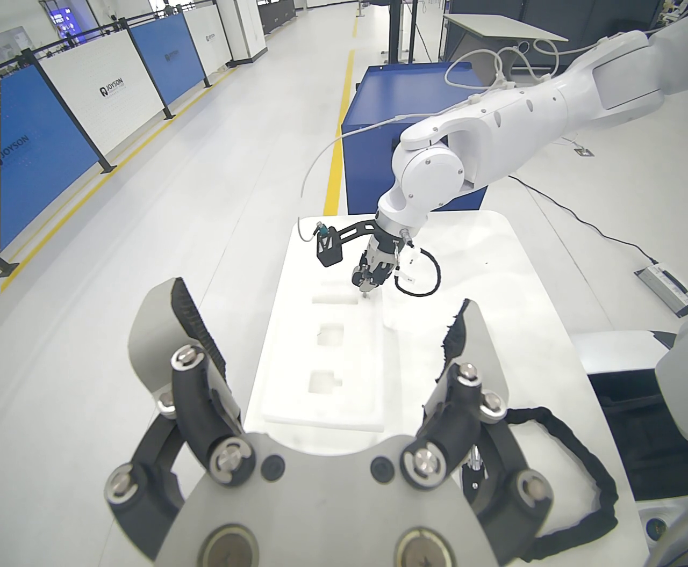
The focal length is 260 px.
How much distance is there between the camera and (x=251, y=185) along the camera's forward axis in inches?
82.35

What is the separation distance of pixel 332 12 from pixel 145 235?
27.970ft

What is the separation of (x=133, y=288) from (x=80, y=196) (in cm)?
184.1

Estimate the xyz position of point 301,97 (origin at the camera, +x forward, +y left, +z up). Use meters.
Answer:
(3.233, 0.353, 2.449)

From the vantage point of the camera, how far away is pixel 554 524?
0.304 metres

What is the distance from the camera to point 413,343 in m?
0.499

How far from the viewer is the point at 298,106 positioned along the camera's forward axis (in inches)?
121.10

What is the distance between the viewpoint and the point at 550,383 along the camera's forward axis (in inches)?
16.56

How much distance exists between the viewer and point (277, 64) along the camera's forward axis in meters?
4.576

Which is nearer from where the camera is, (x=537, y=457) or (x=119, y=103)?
(x=537, y=457)

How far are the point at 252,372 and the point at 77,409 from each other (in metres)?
0.827

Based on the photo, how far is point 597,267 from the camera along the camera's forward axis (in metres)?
1.257

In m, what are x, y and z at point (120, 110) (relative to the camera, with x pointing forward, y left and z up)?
(2.799, 2.436, 2.070)

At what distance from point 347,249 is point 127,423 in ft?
3.826

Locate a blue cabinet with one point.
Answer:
(375, 134)

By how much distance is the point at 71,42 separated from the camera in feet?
7.180

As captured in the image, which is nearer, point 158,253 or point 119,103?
point 158,253

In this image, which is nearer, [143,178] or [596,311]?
[596,311]
